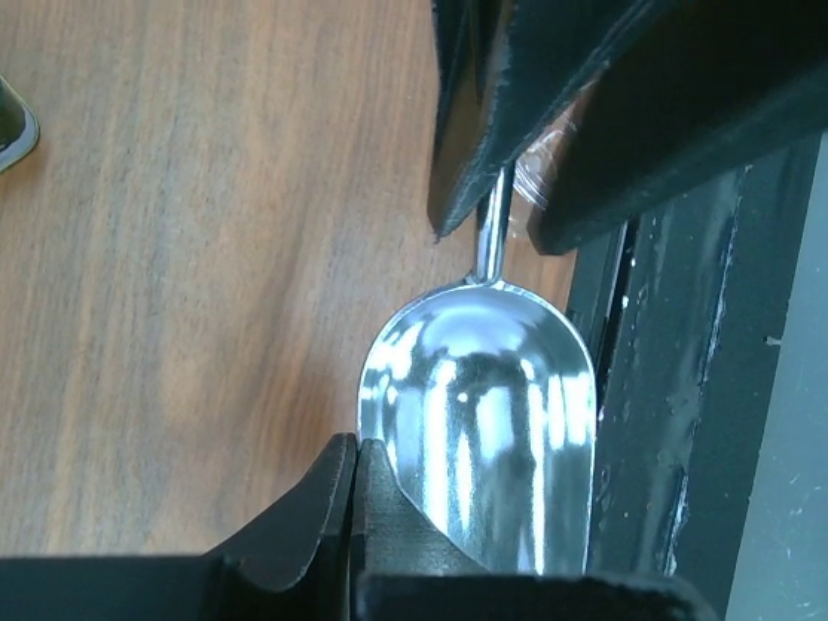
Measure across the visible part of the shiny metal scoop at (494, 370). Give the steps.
True size ≈ 5.3 cm
Endpoints: (363, 370), (592, 370)
Size in the image = 592 − 363 = 229 px
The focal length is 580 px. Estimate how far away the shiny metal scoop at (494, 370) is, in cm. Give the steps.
Distance = focal length × true size / size in the image = 580 × 5.3 / 229 = 13.4 cm
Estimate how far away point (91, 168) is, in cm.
26.3
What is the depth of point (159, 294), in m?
0.27
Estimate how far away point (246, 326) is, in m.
0.28
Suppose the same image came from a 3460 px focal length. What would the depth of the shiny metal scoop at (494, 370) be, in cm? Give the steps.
Distance = focal length × true size / size in the image = 3460 × 5.3 / 229 = 80.1 cm
